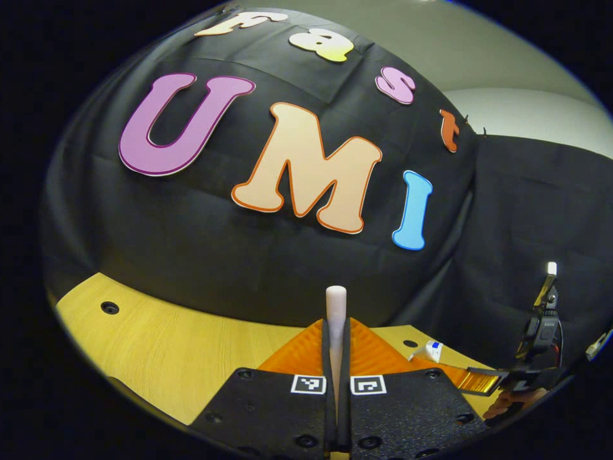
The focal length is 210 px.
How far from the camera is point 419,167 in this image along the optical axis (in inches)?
23.30

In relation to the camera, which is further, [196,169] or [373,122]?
[373,122]

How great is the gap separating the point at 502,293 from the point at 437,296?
31.3 cm

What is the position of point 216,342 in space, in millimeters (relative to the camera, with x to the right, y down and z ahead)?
(-211, 271, 352)

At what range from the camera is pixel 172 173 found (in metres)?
0.36

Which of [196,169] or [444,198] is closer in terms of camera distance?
[196,169]

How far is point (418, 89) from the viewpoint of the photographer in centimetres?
53.6

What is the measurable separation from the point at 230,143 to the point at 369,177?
0.38 metres

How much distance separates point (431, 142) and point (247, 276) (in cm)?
79.5

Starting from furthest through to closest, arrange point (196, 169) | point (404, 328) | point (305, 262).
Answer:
point (404, 328)
point (305, 262)
point (196, 169)

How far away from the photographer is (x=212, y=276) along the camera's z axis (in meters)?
0.43

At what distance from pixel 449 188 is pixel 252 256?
2.537ft

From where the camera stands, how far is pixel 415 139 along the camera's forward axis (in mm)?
570

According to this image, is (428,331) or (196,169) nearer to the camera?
(196,169)

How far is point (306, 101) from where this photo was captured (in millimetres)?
440

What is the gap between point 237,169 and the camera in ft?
1.38

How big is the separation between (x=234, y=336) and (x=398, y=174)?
2.253 ft

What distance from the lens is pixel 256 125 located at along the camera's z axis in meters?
0.41

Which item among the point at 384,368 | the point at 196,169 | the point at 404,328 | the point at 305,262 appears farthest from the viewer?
the point at 404,328

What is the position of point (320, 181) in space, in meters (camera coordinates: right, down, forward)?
(0.031, -0.135, 0.491)

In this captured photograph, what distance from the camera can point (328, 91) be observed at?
45.1cm

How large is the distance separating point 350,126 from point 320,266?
44.3cm

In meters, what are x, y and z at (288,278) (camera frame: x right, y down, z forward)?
(-0.046, 0.136, 0.498)
